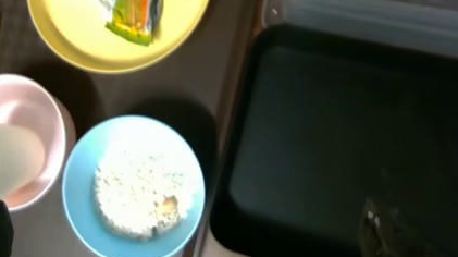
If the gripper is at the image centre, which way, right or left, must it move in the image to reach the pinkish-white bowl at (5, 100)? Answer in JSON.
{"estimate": "left"}
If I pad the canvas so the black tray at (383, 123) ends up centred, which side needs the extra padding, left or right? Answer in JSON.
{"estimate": "right"}
